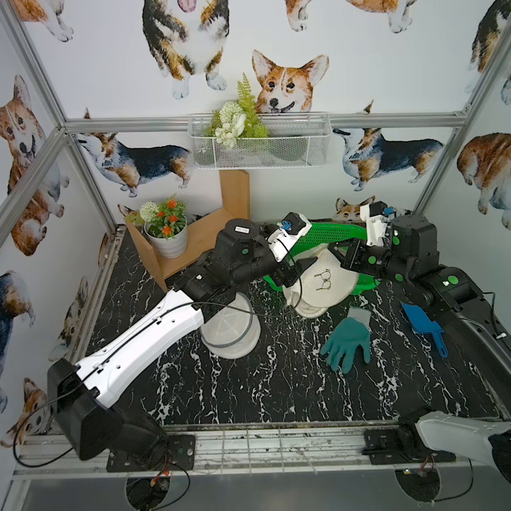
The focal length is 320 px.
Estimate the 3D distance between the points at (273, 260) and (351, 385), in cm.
48.6
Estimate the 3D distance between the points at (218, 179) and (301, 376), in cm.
68.9
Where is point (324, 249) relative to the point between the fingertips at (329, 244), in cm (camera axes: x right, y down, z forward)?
-0.8, 1.1, 1.3
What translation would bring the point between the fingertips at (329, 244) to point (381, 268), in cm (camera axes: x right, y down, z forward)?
7.0, 4.8, -11.9
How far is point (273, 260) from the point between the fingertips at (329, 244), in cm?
18.3
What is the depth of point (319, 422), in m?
0.802
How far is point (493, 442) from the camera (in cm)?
47.1
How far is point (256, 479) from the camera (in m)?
0.738
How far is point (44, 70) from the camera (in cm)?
83.3
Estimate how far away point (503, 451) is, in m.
0.440
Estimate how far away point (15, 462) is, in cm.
39.2
